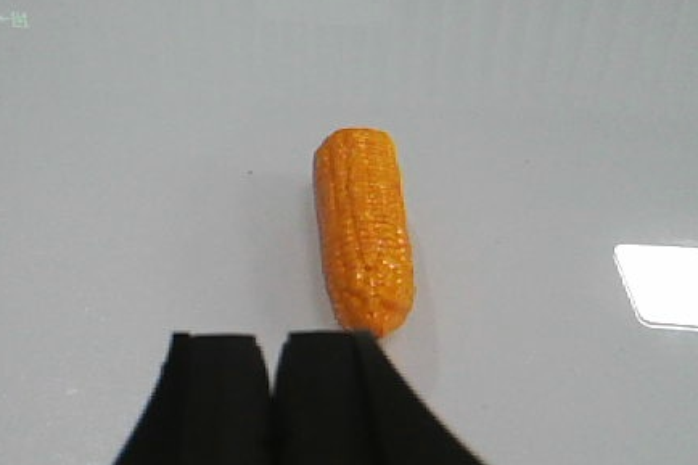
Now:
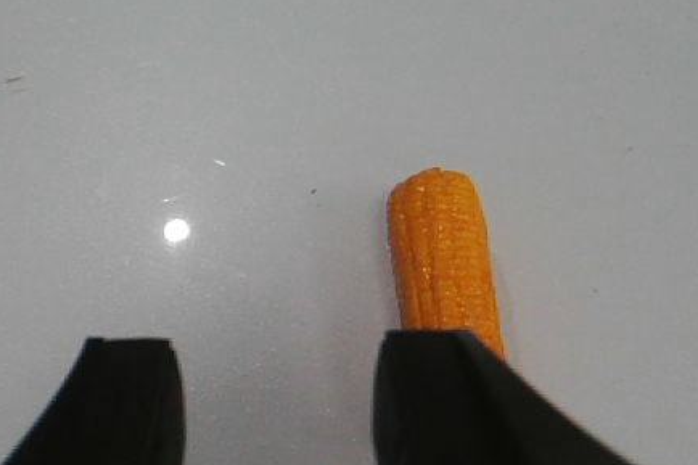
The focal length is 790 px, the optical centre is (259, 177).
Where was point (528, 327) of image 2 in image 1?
[438, 275]
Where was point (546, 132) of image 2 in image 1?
[458, 159]
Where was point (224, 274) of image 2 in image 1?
[160, 227]
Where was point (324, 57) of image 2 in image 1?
[270, 105]
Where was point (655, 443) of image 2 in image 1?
[555, 358]
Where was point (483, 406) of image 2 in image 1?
on the gripper
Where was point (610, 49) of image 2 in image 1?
[513, 117]
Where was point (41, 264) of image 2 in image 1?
out of view
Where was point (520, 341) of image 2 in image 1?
[430, 285]
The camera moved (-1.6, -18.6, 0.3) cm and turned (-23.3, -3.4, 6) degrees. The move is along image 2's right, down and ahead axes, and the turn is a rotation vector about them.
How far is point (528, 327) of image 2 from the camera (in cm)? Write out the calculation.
In image 1: (438, 275)
Lens distortion: small
Without the rotation = (438, 275) rotated by (23.3, 3.4, -6) degrees = (489, -77)
Disparity in y = -77 - 327 = -404 px
Pixels from centre = -77 - 177 = -254 px
Depth = (focal length * move down - pixels from centre * move ahead) / disparity = (790 * (-18.6) - (-254) * 0.3) / (-404) = (-14694 - (-76.2)) / (-404) = -14617.8 / (-404) = 36.2 cm
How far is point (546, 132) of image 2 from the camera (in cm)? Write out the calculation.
In image 1: (458, 159)
Lens distortion: small
Without the rotation = (458, 159) rotated by (23.3, 3.4, -6) degrees = (512, -215)
Disparity in y = -215 - 132 = -347 px
Pixels from centre = -215 - 177 = -392 px
Depth = (focal length * move down - pixels from centre * move ahead) / disparity = (790 * (-18.6) - (-392) * 0.3) / (-347) = (-14694 - (-117.6)) / (-347) = -14576.4 / (-347) = 42.0 cm
